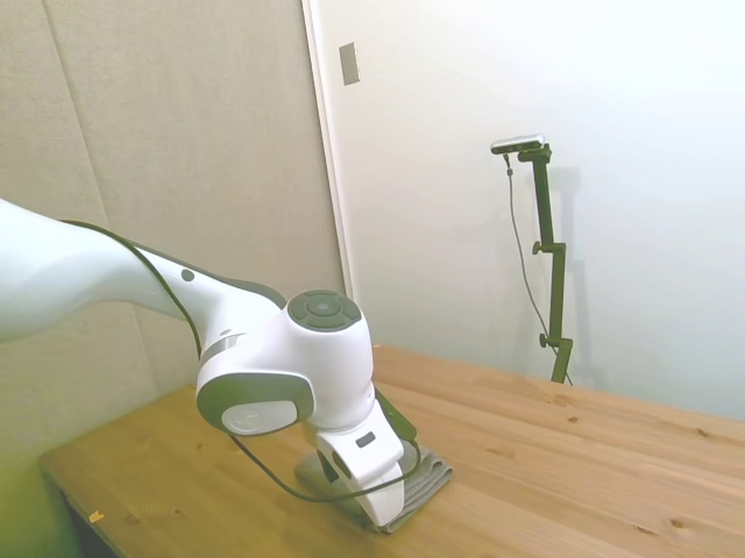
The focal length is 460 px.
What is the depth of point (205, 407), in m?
0.425
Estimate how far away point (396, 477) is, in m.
0.488
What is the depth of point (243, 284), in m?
0.527
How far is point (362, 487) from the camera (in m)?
0.474
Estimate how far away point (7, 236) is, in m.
0.325
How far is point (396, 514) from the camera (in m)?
0.505
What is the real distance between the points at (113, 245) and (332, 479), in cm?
43.5
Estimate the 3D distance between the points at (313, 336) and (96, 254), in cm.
19.9
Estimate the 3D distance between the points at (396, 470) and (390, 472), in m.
0.007
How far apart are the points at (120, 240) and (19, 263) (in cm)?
12.3
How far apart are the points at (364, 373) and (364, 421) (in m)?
0.067
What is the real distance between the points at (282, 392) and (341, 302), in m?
0.100
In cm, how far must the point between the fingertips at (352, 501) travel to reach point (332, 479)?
4.2
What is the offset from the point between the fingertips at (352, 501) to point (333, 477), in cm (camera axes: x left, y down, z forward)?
2.8, -2.5, 2.0
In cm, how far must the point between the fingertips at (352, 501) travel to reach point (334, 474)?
4.3
